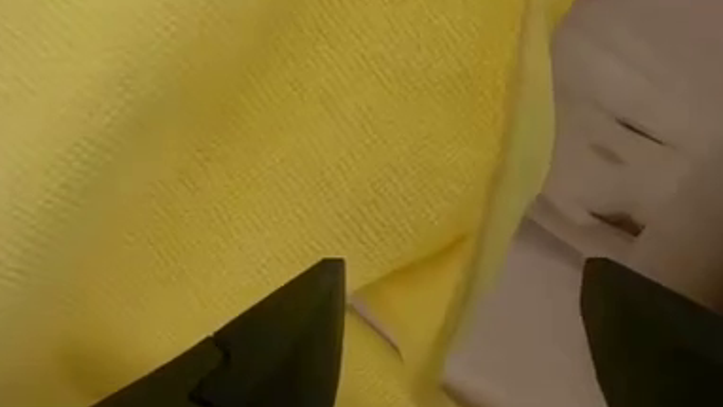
the spot at (710,243) depth (from camera):
159 mm.
camera proximity the spot at (311,212) vs the spot at (710,390):
The spot at (710,390).
the spot at (19,8) camera range:
155 mm.
the spot at (248,267) observed depth:
169 mm.
the spot at (55,57) depth from viewpoint:
157 mm.
the spot at (88,19) range from camera:
154 mm.
distance the spot at (710,390) to the spot at (55,57):
158 mm.
